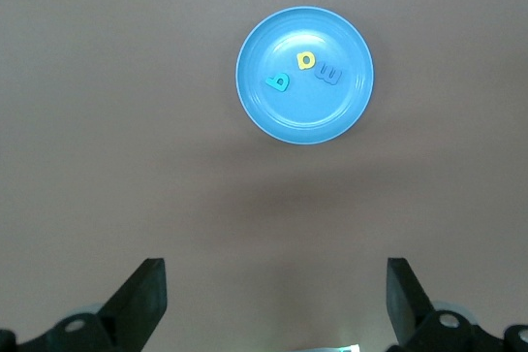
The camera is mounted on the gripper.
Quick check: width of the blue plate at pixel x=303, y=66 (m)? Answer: The real-world width of the blue plate at pixel x=303, y=66 is close to 0.196m.
